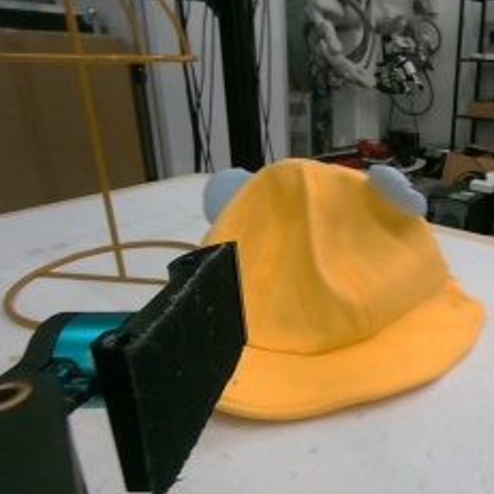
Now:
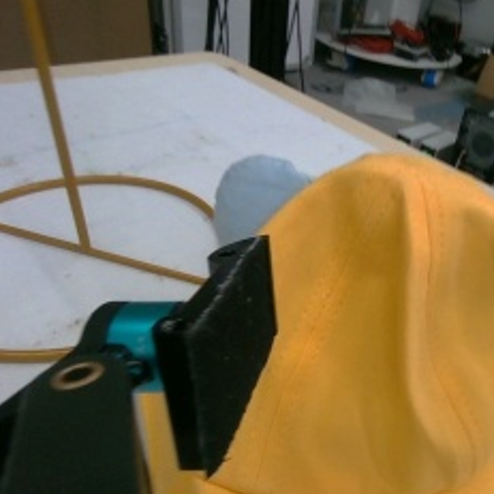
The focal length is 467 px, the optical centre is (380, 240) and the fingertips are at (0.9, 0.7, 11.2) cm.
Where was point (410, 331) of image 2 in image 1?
[316, 240]
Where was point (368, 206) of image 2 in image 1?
[285, 180]
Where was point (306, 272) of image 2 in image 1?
[258, 227]
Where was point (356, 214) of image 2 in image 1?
[279, 187]
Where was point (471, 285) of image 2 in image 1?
[352, 216]
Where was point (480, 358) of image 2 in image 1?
[366, 257]
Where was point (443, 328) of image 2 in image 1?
[339, 240]
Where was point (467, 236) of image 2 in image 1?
[342, 188]
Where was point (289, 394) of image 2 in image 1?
[257, 296]
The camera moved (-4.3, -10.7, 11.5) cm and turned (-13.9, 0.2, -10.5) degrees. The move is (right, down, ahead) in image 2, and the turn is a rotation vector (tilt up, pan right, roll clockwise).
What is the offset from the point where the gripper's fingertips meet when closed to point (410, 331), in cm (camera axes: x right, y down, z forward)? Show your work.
Match in image 1: (316, 240)
Lens distortion: small
Corrected for the turn = (316, 240) rotated by (13.9, -0.2, 10.5) degrees = (324, 113)
Disparity in y = 113 - 331 = -218 px
Pixels from centre = 113 - 240 = -127 px
Depth = (focal length × move down - pixels from centre × move ahead) / disparity = (467 × (-10.7) - (-127) × 11.5) / (-218) = (-4996.9 - (-1460.5)) / (-218) = -3536.4 / (-218) = 16.2 cm
Right of the camera = (x - centre x) × depth / focal length = (410 - 380) × 16.2 / 467 = 1.0 cm
Down from the camera = (y - centre y) × depth / focal length = (331 - 240) × 16.2 / 467 = 3.2 cm
Offset = (right, down, depth) - fingertips = (1.0, 3.2, 16.2) - (0.9, 0.7, 11.2) = (0.1, 2.5, 5.0) cm
If I closed now, would that point be between the fingertips? no
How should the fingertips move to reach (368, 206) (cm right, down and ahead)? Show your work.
Match in image 1: (285, 180)
Lens distortion: small
Corrected for the turn = (285, 180) rotated by (13.9, -0.2, 10.5) degrees = (301, 41)
Disparity in y = 41 - 206 = -165 px
Pixels from centre = 41 - 240 = -199 px
Depth = (focal length × move down - pixels from centre × move ahead) / disparity = (467 × (-10.7) - (-199) × 11.5) / (-165) = (-4996.9 - (-2288.5)) / (-165) = -2708.4 / (-165) = 16.4 cm
Right of the camera = (x - centre x) × depth / focal length = (368 - 380) × 16.4 / 467 = -0.4 cm
Down from the camera = (y - centre y) × depth / focal length = (206 - 240) × 16.4 / 467 = -1.2 cm
Offset = (right, down, depth) - fingertips = (-0.4, -1.2, 16.4) - (0.9, 0.7, 11.2) = (-1.3, -1.9, 5.2) cm
If I closed now, would that point be between the fingertips? no
